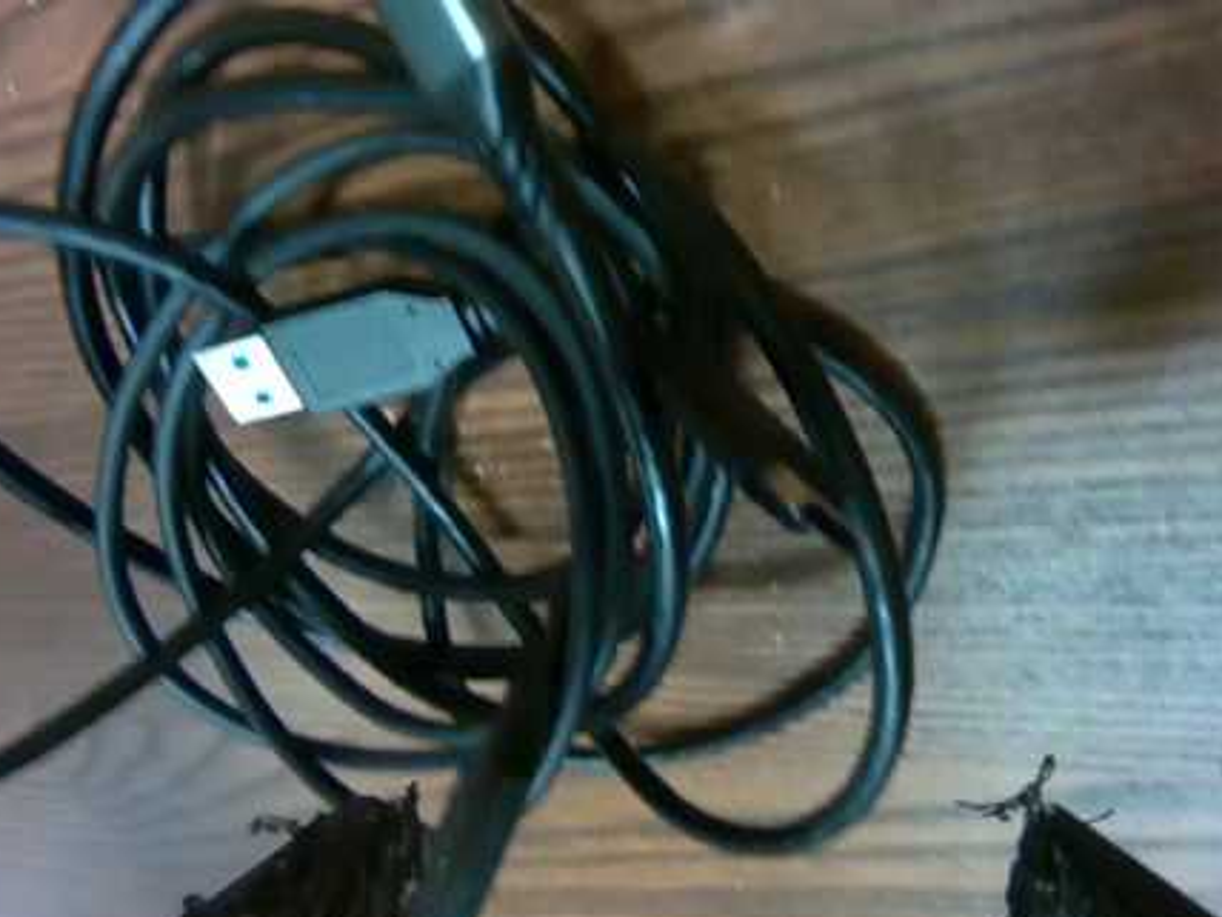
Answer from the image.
In camera coordinates, the connector at (366,347) has a depth of 12.8 cm.
Side to side, the width of the connector at (366,347) is about 1.4 cm.
